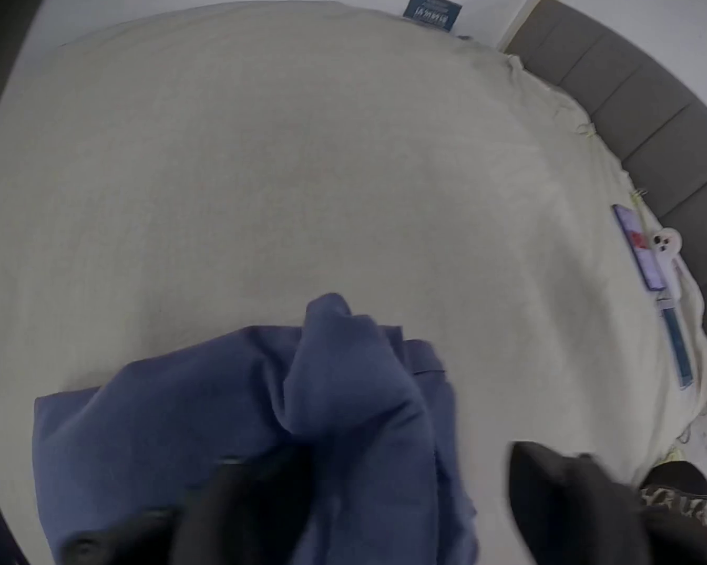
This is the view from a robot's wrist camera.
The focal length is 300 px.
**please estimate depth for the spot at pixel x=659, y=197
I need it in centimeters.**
around 36.5 centimetres

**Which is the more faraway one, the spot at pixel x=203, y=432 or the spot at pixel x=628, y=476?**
the spot at pixel x=628, y=476

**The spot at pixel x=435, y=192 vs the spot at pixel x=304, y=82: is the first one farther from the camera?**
no

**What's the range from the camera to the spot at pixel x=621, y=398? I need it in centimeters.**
around 19.9 centimetres

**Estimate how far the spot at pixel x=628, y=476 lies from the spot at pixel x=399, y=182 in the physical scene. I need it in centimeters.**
around 37.1 centimetres

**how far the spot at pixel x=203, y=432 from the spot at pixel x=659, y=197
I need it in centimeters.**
around 77.2 centimetres

